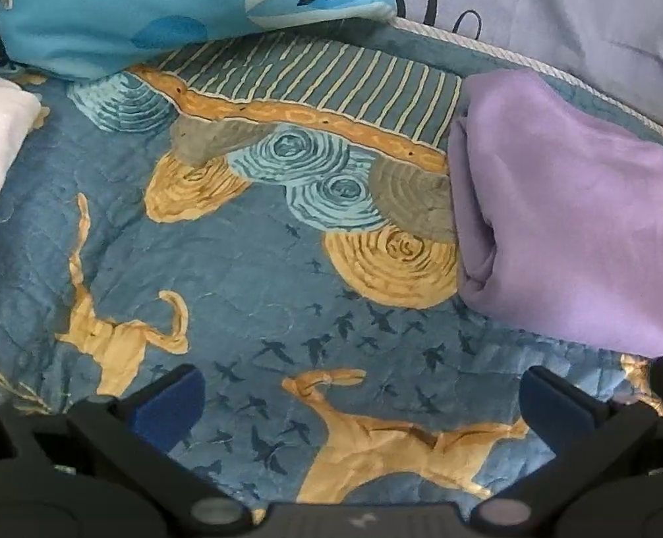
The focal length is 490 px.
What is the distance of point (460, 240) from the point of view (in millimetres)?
293

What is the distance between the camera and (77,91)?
1.002ft

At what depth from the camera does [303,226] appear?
0.954 ft

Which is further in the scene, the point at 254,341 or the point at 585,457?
the point at 254,341

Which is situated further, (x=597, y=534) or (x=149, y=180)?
(x=149, y=180)

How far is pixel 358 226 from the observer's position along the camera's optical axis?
11.64 inches

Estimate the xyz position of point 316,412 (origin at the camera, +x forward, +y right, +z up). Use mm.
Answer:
(231, -8, -70)

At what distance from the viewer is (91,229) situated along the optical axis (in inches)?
11.32

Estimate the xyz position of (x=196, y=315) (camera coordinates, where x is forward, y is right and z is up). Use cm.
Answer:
(25.4, -7.2, -2.5)

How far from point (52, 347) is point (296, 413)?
154 millimetres

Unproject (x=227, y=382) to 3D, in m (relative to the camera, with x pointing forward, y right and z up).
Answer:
(0.233, -0.052, -0.056)

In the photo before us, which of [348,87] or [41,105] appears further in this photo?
[348,87]

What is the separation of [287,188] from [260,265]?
5.9 centimetres

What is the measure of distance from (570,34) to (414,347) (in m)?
0.366

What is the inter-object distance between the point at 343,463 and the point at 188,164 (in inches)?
8.70

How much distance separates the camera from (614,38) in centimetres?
39.6

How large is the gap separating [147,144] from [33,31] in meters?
0.121

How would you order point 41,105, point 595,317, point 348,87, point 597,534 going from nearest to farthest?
point 597,534, point 595,317, point 41,105, point 348,87

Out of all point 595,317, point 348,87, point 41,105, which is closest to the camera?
point 595,317

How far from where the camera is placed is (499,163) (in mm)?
281

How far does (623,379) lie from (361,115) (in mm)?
265

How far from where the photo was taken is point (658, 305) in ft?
0.829

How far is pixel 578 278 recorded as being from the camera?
0.247 metres
